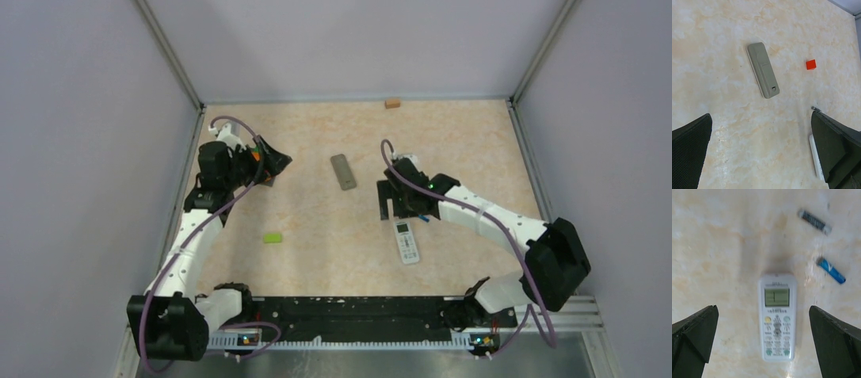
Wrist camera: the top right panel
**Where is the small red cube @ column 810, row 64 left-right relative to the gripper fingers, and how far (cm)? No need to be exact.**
Right: 14 centimetres.

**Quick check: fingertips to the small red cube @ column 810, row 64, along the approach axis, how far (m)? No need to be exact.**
Approximately 0.32 metres.

